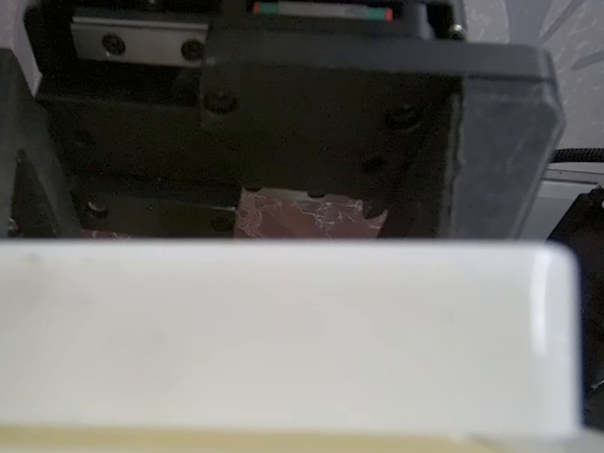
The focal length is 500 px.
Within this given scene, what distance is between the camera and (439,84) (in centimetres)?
10.3

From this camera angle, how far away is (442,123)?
0.335ft

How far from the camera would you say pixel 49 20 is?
0.11 m

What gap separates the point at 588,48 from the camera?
27.34 inches

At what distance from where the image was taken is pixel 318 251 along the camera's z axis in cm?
4.4

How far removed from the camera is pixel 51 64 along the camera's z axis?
11.0 cm

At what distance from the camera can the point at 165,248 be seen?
0.133 feet

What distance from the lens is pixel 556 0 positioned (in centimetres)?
65.5

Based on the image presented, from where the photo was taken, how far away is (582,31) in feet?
2.23
